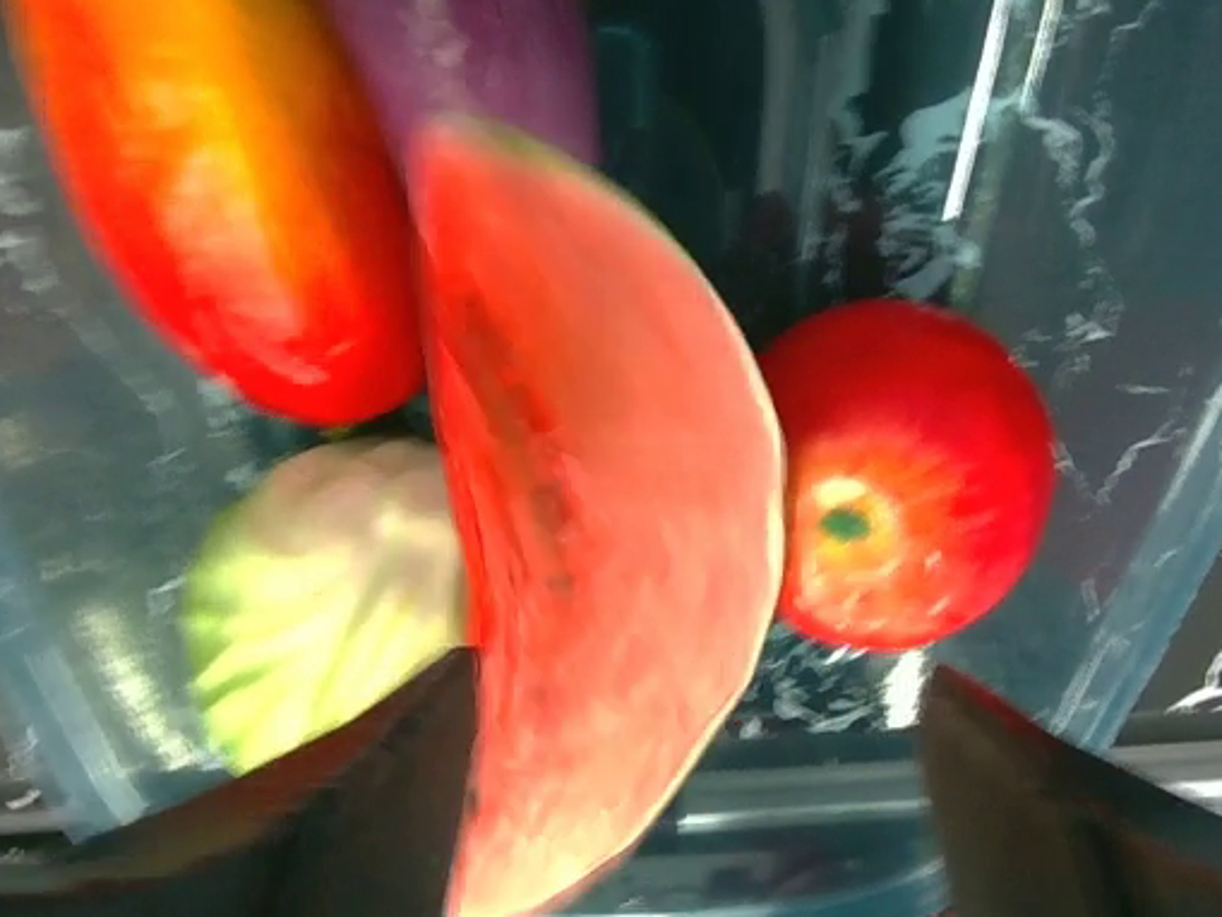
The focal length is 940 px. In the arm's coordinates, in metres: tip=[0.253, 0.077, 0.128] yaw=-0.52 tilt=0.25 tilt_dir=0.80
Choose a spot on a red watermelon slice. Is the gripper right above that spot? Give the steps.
Red watermelon slice: at (603, 404)
Going straight down, the gripper lands at: (691, 642)
Gap right in the picture ≈ -0.012 m
Gap up in the picture ≈ 0.037 m
Picture right, in the arm's axes = (cos(yaw), sin(yaw)) = (cos(-0.52), sin(-0.52)) = (0.868, -0.497)
Picture up, in the arm's axes = (-sin(yaw), cos(yaw)) = (0.497, 0.868)
Move = gap right · picture right + gap up · picture up = -0.012 · (0.868, -0.497) + 0.037 · (0.497, 0.868) = (0.008, 0.038) m
Goal = tip + move = (0.253, 0.077) + (0.008, 0.038) = (0.261, 0.115) m
Length of the move = √(0.008² + 0.038²) = 0.039 m
Lined up (within 0.02 m)? 0.039 ≥ 0.02, so no
